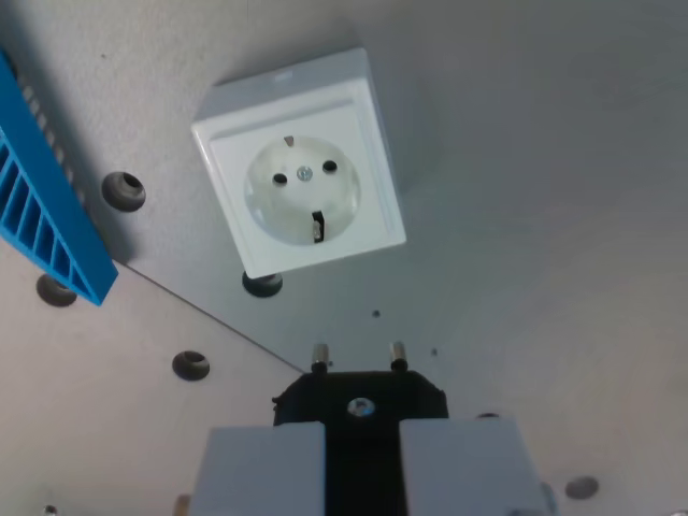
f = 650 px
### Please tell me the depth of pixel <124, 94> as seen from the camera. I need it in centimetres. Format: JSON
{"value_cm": 25.8}

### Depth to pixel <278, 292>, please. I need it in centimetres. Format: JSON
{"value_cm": 30.0}

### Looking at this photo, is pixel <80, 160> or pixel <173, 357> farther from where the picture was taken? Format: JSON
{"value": "pixel <173, 357>"}

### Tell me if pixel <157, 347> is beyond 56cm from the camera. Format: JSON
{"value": false}

